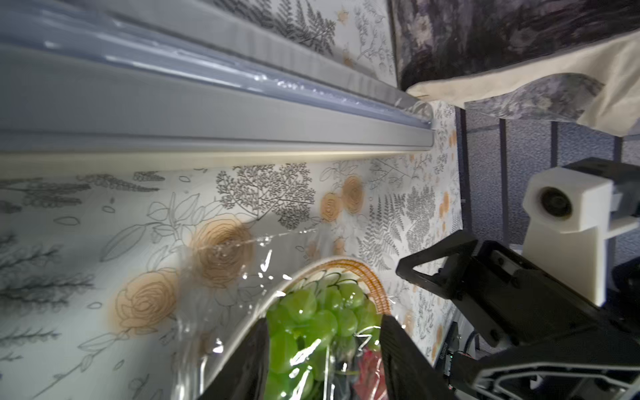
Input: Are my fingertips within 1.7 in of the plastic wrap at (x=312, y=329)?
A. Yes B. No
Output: B.
